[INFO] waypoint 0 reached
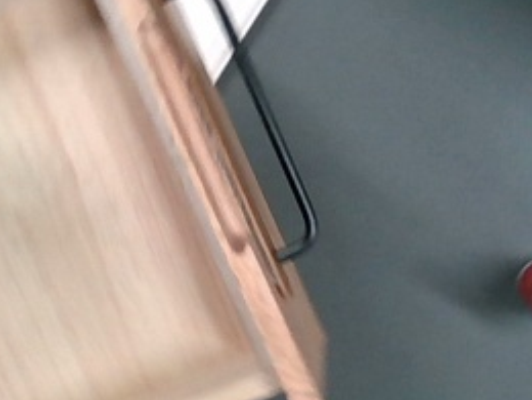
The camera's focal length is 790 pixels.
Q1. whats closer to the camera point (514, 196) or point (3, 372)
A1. Point (3, 372) is nearer the lens.

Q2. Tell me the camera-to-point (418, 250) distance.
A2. Point (418, 250) sits about 27.5 inches away.

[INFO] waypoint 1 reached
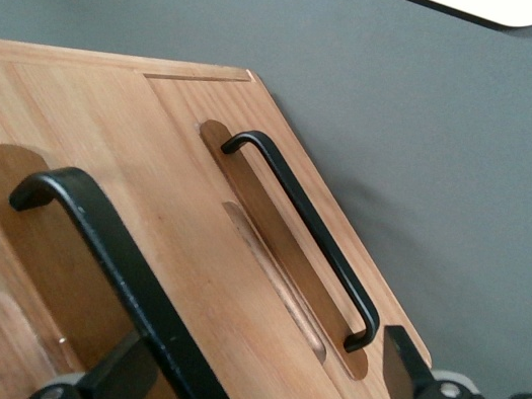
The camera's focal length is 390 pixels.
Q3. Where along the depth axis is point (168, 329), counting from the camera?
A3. I'd say 4.9 inches.

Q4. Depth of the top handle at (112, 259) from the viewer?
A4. The top handle at (112, 259) sits about 4.8 inches away.

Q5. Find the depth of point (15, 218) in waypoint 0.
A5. Roughly 20.4 inches from the viewpoint.

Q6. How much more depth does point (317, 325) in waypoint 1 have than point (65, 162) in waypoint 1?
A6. by 2.8 inches

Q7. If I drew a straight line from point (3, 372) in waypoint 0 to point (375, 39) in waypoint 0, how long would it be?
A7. Straight line: 15.7 inches.

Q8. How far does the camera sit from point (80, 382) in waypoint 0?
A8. The camera is 20.6 inches from point (80, 382) in waypoint 0.

